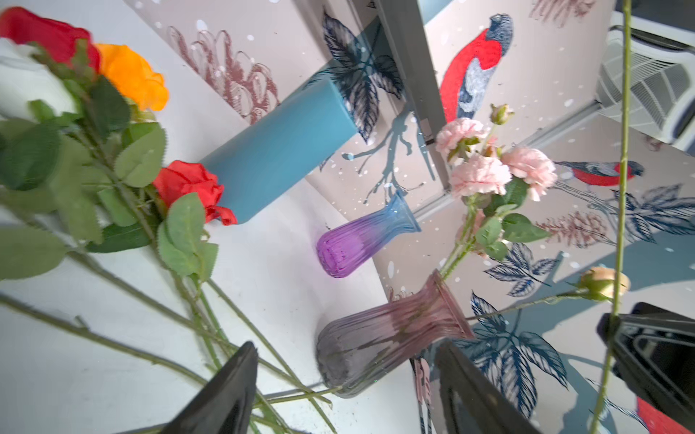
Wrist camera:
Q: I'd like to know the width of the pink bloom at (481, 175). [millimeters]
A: 47 mm
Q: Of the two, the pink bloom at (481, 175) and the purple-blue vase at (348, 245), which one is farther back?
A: The purple-blue vase
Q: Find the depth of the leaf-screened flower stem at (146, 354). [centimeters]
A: 18.7 cm
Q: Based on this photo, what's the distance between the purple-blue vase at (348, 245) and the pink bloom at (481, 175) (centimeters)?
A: 29.7 cm
